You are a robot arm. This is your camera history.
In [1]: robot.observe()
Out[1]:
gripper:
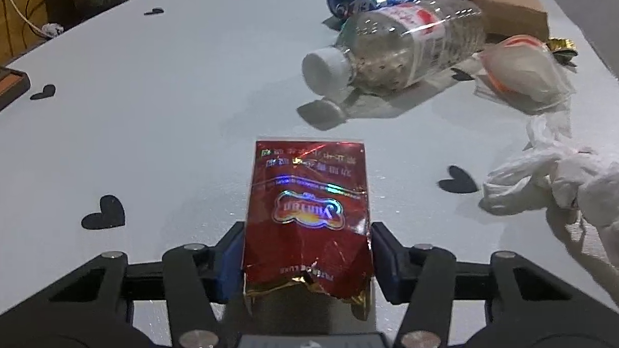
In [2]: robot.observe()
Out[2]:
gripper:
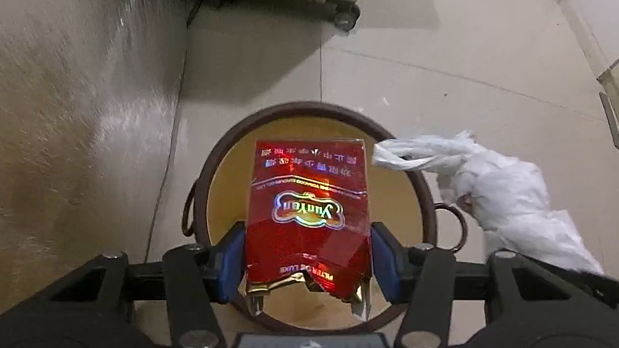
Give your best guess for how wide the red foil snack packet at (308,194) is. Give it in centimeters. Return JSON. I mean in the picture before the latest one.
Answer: {"answer_cm": 4.8}
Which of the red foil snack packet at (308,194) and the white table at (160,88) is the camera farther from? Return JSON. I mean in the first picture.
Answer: {"answer": "white table"}
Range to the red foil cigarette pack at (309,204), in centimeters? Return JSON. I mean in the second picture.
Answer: {"answer_cm": 14.7}
